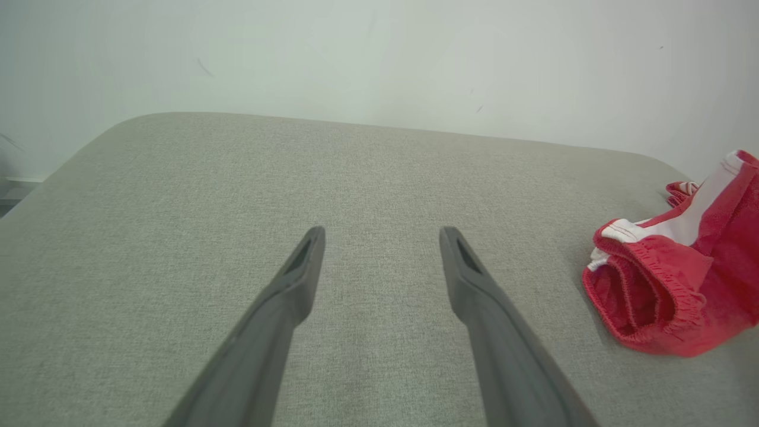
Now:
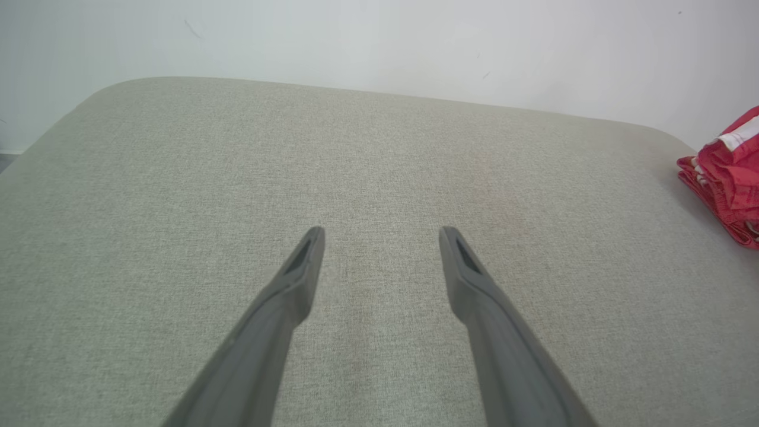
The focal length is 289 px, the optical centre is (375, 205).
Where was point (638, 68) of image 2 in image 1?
[626, 99]
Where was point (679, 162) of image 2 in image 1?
[669, 188]
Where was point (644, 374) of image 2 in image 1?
[635, 397]
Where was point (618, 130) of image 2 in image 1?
[608, 158]
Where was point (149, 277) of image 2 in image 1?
[157, 299]
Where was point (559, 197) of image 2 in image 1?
[548, 224]
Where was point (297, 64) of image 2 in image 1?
[302, 100]
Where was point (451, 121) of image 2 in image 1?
[445, 152]
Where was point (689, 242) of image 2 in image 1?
hidden
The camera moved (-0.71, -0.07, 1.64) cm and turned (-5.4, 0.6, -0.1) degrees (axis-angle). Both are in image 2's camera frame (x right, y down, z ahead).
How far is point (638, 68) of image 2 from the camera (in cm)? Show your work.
Same point in image 1: (626, 99)
Lens distortion: too large to triangulate
Depth by eye ≈ 62.5 cm
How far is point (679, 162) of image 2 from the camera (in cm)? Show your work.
Same point in image 1: (669, 188)
Lens distortion: too large to triangulate
Depth by eye ≈ 39.7 cm
